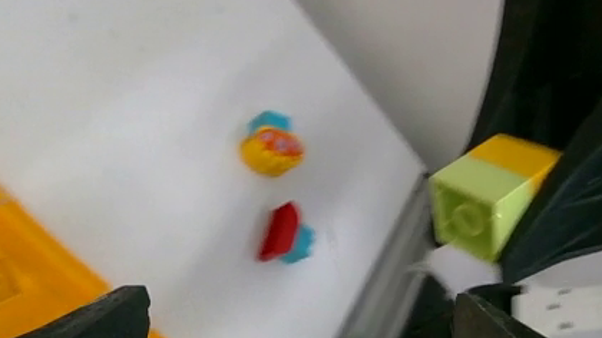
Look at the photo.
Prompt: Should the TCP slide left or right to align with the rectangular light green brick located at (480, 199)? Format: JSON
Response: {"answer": "right"}

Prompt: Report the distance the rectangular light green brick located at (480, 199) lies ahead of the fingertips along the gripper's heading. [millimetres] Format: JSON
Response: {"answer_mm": 59}

